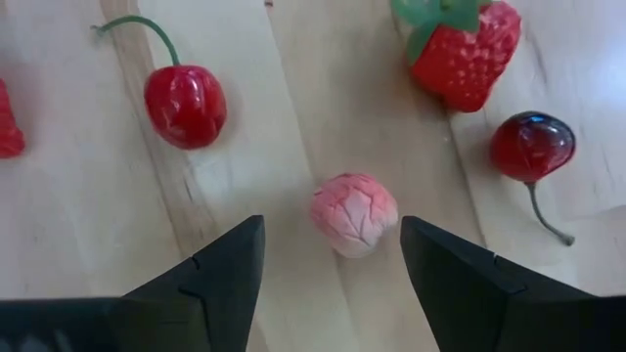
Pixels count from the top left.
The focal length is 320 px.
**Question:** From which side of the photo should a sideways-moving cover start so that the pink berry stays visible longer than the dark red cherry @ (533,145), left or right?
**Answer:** Right

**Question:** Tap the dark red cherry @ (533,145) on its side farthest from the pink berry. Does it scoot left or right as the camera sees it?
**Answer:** Left

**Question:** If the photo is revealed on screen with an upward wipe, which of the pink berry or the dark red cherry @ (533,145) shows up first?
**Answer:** The pink berry

